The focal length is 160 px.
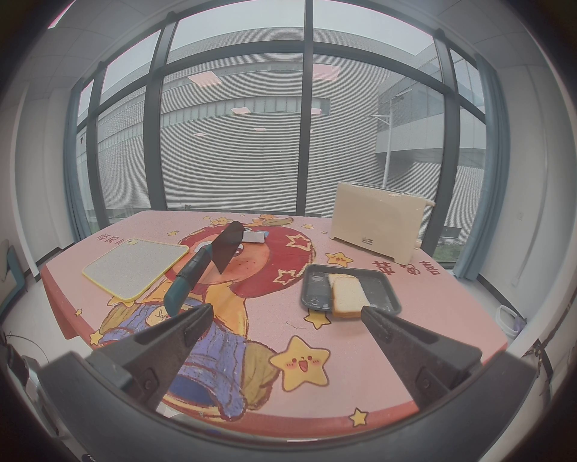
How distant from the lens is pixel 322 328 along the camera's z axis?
0.188 meters

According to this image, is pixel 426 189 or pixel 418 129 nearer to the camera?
pixel 418 129

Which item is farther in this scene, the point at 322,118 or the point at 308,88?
the point at 322,118

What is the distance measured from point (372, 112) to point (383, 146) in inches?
11.77

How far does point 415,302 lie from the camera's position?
217mm

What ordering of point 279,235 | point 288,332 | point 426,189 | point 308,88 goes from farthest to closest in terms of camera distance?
point 426,189, point 308,88, point 279,235, point 288,332

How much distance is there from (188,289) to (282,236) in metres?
0.308

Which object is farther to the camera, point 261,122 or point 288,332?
point 261,122

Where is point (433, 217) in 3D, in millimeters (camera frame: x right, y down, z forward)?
(1558, -158, 1312)

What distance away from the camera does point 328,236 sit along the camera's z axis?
1.539 ft

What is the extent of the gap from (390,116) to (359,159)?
0.505 metres

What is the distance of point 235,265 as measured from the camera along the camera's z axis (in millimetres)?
310

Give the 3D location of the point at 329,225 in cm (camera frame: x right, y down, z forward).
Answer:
(14.8, -2.2, 55.5)

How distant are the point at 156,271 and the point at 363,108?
62.70 inches

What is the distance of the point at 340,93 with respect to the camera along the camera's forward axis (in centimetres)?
96.8

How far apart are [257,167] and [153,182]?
3.611 ft

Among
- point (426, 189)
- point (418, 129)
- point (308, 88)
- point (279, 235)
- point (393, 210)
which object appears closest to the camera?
point (393, 210)

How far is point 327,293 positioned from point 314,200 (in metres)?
1.154

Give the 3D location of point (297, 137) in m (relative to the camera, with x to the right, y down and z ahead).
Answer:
(0.075, -0.775, 1.174)

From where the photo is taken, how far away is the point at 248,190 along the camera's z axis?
54.14 inches

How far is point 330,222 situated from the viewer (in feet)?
1.928

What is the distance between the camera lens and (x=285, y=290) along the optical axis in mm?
256

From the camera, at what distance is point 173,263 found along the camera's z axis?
0.289 metres
